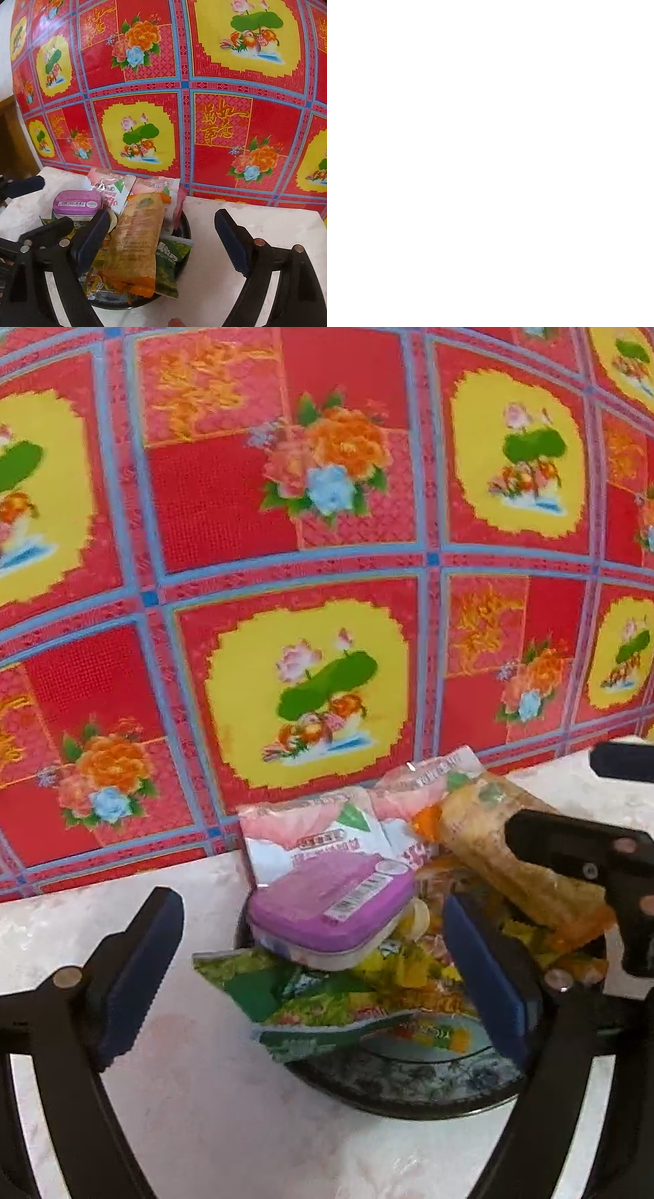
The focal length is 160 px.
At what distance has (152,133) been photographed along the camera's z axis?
20.1cm

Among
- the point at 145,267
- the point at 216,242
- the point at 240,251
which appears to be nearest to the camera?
the point at 240,251

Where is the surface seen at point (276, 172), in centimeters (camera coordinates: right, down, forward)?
(15.4, 1.1, 17.0)

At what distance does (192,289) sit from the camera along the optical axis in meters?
0.115

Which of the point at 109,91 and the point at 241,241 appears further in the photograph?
the point at 109,91

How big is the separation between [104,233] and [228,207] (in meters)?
0.167

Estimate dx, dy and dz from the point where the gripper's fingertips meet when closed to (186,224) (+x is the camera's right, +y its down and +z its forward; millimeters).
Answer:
(25, 28, 35)

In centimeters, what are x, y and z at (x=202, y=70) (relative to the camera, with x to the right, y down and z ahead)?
(4.0, -9.7, 13.6)

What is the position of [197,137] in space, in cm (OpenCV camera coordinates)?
(4.1, -3.2, 18.4)

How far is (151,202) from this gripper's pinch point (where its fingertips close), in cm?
1.6

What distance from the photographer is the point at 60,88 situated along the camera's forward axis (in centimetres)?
19.7

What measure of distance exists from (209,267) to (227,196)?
0.383ft

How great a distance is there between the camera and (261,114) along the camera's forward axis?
0.139 meters

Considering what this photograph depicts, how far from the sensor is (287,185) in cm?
17.2

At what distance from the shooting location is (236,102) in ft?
0.472

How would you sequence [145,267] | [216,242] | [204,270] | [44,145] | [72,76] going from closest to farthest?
1. [145,267]
2. [204,270]
3. [216,242]
4. [72,76]
5. [44,145]

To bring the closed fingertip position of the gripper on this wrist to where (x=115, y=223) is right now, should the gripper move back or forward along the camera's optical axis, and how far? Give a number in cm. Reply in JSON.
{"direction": "forward", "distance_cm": 3.4}

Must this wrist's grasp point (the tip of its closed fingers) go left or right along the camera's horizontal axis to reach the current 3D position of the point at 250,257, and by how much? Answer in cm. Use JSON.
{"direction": "right", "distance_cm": 4.3}

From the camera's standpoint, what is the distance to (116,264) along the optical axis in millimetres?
93

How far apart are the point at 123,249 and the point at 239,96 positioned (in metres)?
0.179

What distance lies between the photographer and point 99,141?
242 millimetres

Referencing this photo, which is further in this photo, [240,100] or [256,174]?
[256,174]

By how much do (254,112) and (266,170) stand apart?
0.082m

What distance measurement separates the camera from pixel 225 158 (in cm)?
18.7

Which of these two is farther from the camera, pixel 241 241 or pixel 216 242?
pixel 216 242

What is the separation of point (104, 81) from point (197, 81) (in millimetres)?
119

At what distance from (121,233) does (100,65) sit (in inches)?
7.82
